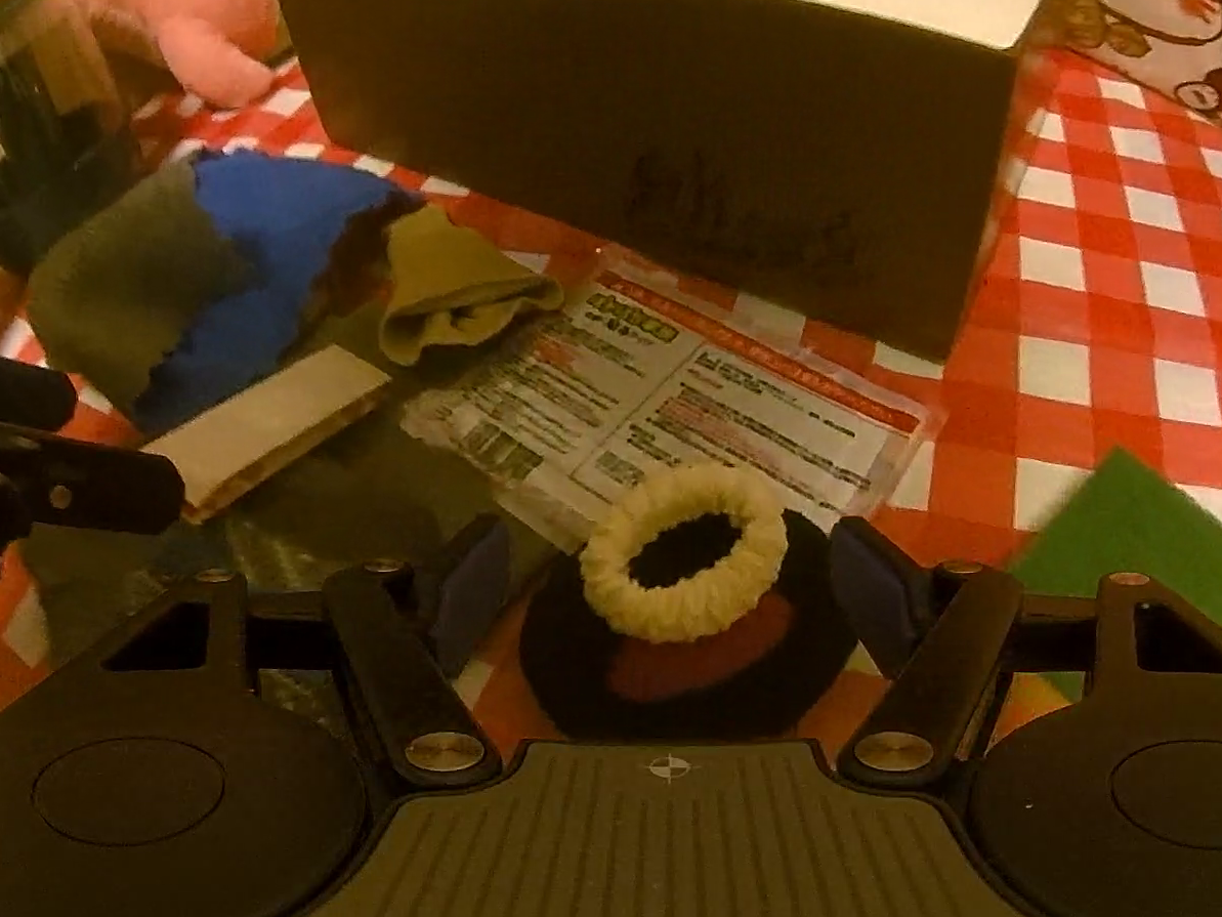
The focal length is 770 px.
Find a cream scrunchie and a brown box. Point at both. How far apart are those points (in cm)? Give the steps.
Cream scrunchie: pixel (701, 607), depth ≈ 17.4 cm
Brown box: pixel (741, 56), depth ≈ 21.2 cm
Gap in the image plane ≈ 14.6 cm
Depth gap = 21.2 - 17.4 = 3.8 cm
Straight-line distance = sqrt(gap in the image plane^2 + depth gap^2) = sqrt(14.6^2 + 3.8^2) = 15.1 cm
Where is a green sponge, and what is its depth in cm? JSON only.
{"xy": [1128, 518], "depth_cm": 17.6}
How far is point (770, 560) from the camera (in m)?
0.179
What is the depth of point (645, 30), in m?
0.222
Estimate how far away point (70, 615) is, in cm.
18.4
